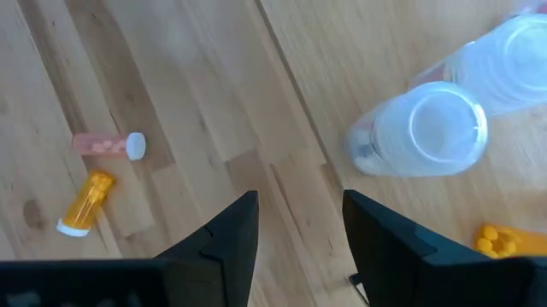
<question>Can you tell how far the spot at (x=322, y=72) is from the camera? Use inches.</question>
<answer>Approx. 6.0 in.</answer>
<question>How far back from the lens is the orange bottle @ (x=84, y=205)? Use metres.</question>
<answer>Approx. 0.266 m.</answer>
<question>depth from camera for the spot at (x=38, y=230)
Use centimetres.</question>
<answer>Approx. 27.7 cm.</answer>
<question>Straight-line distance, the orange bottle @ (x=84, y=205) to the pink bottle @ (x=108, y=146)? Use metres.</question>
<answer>Approx. 0.061 m.</answer>
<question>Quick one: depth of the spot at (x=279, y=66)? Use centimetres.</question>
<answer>Approx. 29.9 cm.</answer>
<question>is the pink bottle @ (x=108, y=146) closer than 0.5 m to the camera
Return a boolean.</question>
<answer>True</answer>
